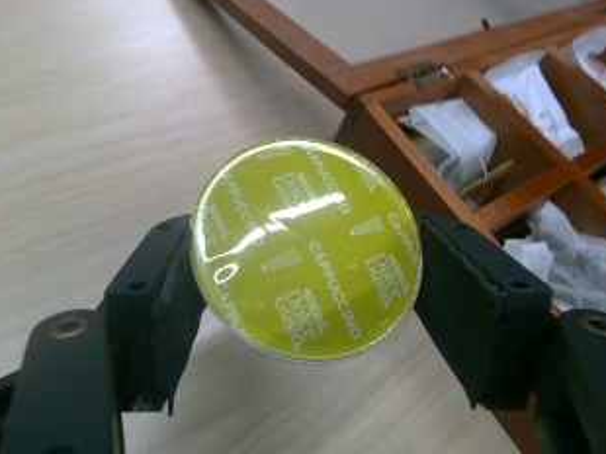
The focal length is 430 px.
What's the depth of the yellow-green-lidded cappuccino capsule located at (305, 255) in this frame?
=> 8.8 cm
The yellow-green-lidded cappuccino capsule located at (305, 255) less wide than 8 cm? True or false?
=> true
